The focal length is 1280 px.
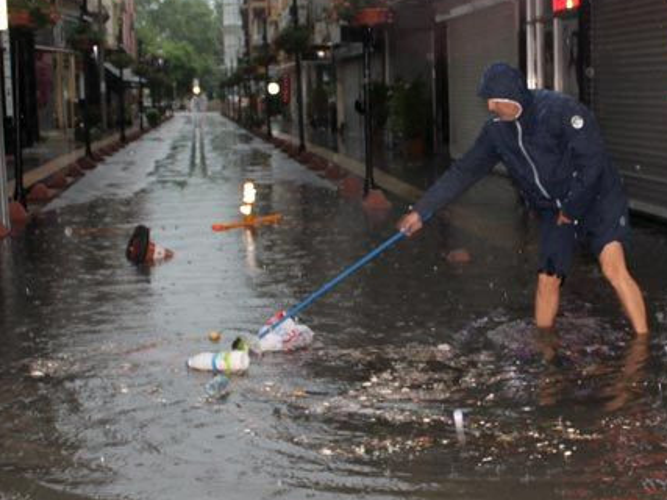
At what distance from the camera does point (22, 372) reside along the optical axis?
23.8 ft

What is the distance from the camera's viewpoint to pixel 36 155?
109 ft

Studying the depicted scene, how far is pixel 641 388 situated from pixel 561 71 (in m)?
11.6

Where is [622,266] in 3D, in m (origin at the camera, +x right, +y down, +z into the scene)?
(1.70, 0.10, 7.60)

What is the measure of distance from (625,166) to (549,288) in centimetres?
785

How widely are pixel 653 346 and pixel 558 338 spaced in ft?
1.90

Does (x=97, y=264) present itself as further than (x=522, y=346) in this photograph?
Yes

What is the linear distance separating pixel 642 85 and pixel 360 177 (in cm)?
742

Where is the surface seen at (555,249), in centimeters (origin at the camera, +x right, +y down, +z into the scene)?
(134, 0, 777)

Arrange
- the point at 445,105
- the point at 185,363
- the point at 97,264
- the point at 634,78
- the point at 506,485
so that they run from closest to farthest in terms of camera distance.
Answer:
the point at 506,485
the point at 185,363
the point at 97,264
the point at 634,78
the point at 445,105

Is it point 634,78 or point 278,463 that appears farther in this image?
point 634,78

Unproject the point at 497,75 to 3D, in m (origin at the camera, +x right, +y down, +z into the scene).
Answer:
(0.91, -0.97, 7.19)

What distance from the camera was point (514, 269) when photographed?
35.7ft

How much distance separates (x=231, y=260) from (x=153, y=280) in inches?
51.2

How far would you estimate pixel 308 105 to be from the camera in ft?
179

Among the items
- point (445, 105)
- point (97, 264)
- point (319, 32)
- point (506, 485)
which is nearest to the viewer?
point (506, 485)

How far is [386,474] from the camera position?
5.28 metres

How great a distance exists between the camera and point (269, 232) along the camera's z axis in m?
14.1

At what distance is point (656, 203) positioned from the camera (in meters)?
14.3

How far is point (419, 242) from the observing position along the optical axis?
12.8m

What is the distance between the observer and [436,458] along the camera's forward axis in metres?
5.46

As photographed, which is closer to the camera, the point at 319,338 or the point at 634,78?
the point at 319,338

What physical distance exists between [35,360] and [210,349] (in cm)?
104
